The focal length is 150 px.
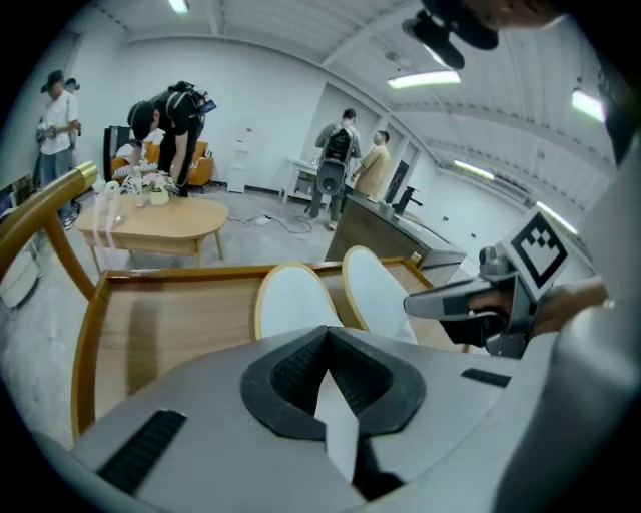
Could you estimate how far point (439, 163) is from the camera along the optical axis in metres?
3.846

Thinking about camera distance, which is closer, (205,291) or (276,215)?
(205,291)

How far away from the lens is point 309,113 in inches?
86.05

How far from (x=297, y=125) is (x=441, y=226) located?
5025 millimetres

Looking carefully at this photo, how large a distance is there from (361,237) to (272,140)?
2.762 meters

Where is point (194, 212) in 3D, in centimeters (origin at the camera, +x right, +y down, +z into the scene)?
(-70.4, -22.6, 65.8)

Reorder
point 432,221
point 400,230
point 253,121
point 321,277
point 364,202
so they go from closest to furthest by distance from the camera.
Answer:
point 321,277
point 400,230
point 364,202
point 253,121
point 432,221

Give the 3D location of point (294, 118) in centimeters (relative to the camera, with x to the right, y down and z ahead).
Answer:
(-53.4, -244.3, 215.4)

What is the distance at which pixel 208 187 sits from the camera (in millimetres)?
2142

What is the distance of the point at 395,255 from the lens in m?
0.504

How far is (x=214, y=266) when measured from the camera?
0.995 meters

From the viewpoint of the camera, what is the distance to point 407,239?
462 mm

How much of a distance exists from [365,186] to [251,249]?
163.9cm

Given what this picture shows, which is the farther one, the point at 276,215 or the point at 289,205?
the point at 289,205

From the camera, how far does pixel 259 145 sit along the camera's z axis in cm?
222.5

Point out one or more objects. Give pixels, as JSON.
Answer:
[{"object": "low wooden table", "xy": [159, 224]}]

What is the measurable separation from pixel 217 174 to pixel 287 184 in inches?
52.05

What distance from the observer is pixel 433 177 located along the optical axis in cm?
429.7
